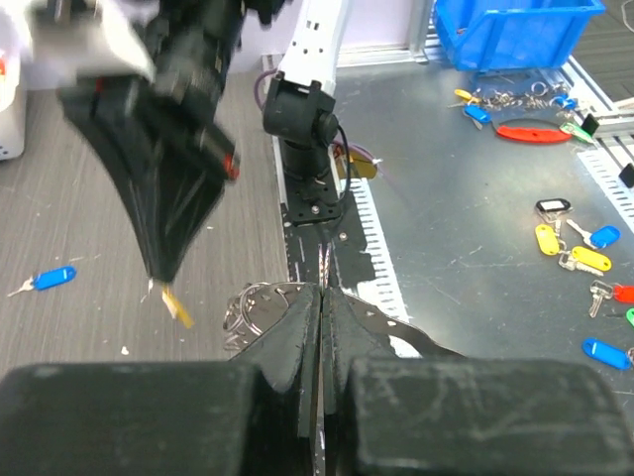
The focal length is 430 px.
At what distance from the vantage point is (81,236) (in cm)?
56.9

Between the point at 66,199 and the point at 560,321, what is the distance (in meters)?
0.665

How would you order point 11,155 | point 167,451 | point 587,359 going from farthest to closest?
point 11,155 > point 587,359 > point 167,451

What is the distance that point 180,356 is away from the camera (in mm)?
472

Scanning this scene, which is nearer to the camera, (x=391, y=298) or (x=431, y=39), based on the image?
(x=391, y=298)

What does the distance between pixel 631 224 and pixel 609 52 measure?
7.845 feet

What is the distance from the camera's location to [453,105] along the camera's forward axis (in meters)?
0.726

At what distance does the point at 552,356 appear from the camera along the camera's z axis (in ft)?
1.524

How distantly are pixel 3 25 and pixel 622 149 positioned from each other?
78.1 cm

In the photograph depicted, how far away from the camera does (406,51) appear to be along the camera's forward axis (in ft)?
2.699

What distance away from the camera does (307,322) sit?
106 mm

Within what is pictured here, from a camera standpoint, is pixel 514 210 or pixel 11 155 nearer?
pixel 514 210

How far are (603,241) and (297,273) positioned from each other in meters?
0.403

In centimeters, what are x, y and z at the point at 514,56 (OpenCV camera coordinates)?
(35.6, -32.7, 76.0)

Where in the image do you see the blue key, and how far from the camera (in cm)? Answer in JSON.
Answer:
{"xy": [54, 278], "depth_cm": 52.9}

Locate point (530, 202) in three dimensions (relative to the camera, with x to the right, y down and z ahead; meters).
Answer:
(0.302, -0.050, 0.597)

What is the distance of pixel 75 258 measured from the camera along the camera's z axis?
1.803ft

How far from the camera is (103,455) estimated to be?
0.030 meters
